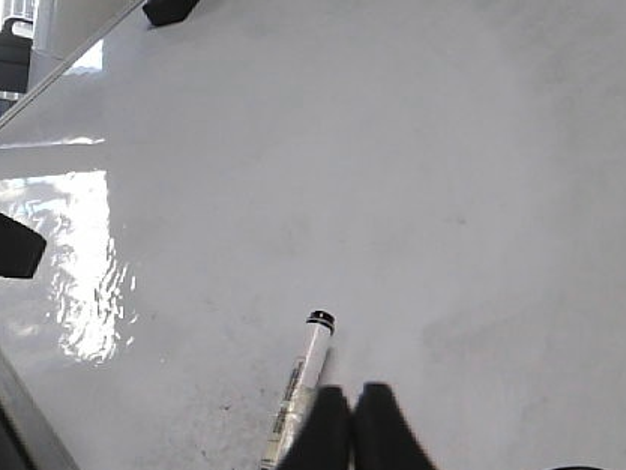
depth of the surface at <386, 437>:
0.09 m
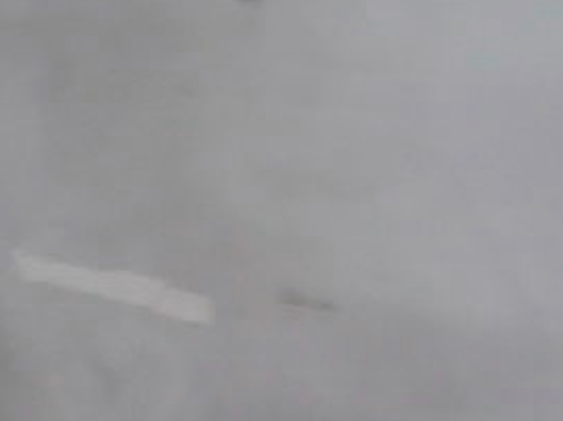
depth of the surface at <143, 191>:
0.32 m
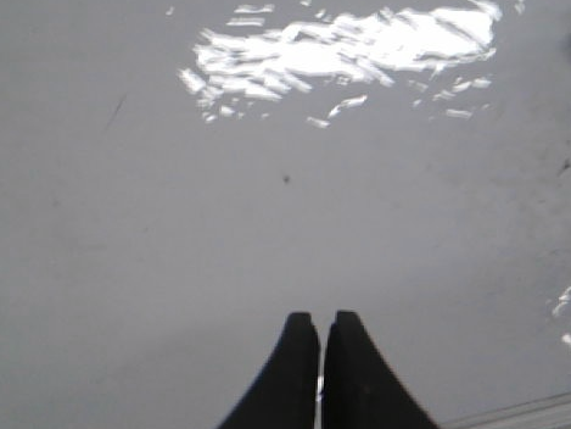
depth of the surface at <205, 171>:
0.21 m
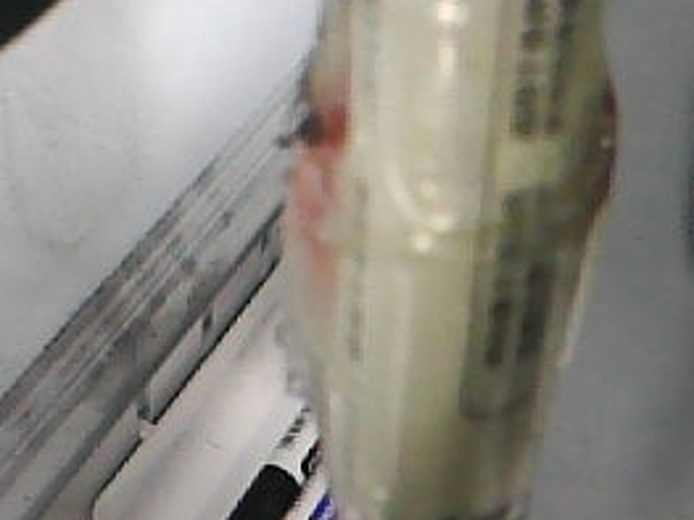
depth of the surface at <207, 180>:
0.30 m
